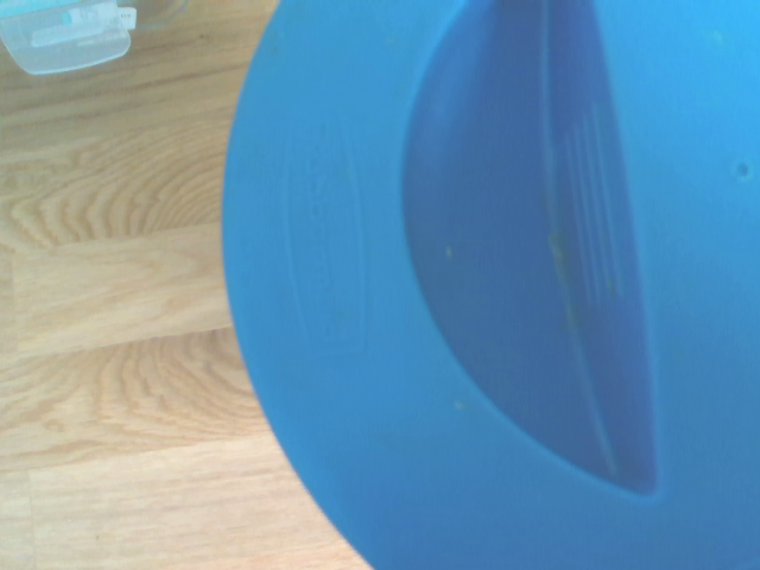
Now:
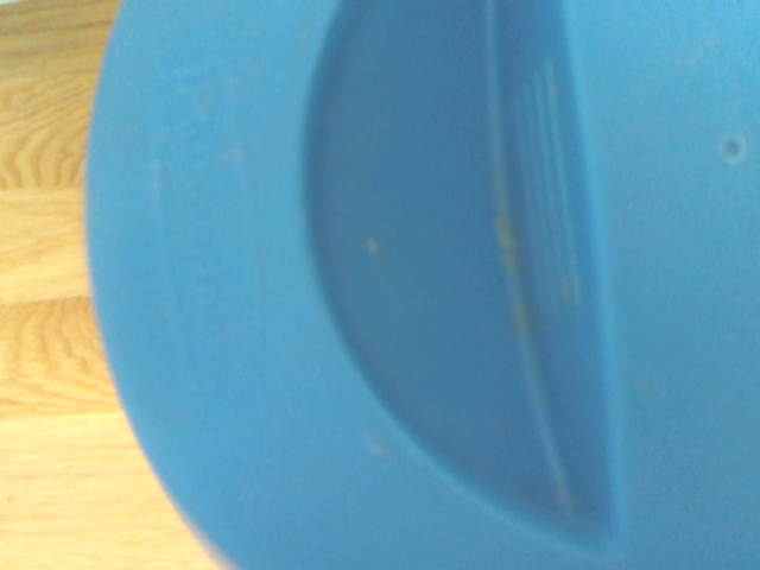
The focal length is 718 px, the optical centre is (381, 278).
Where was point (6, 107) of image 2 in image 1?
[75, 166]
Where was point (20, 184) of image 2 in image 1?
[92, 236]
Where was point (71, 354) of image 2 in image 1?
[150, 393]
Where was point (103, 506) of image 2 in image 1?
[188, 538]
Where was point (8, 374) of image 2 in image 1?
[91, 416]
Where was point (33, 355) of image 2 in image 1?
[114, 396]
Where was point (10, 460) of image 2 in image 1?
[96, 499]
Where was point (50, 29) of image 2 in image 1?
[112, 91]
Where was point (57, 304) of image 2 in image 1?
[134, 346]
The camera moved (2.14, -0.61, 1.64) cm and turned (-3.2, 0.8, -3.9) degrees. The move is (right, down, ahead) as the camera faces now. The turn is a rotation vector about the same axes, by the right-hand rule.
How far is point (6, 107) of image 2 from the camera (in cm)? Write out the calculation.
Same point in image 1: (75, 166)
Lens distortion: small
Corrected for the turn = (75, 166) rotated by (3.2, -0.8, 3.9) degrees = (69, 102)
Shift in x = 69 - 6 = 63 px
Pixels from centre = 69 - 381 = -312 px
Depth = (focal length * move right - pixels from centre * move ahead) / shift = (718 * 2.14 - (-312) * 1.64) / 63 = (1536.52 - (-511.68)) / 63 = 2048.2 / 63 = 32.5 cm
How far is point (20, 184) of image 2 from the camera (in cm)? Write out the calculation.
Same point in image 1: (92, 236)
Lens distortion: small
Corrected for the turn = (92, 236) rotated by (3.2, -0.8, 3.9) degrees = (84, 175)
Shift in x = 84 - 20 = 64 px
Pixels from centre = 84 - 381 = -297 px
Depth = (focal length * move right - pixels from centre * move ahead) / shift = (718 * 2.14 - (-297) * 1.64) / 64 = (1536.52 - (-487.08)) / 64 = 2023.6 / 64 = 31.6 cm
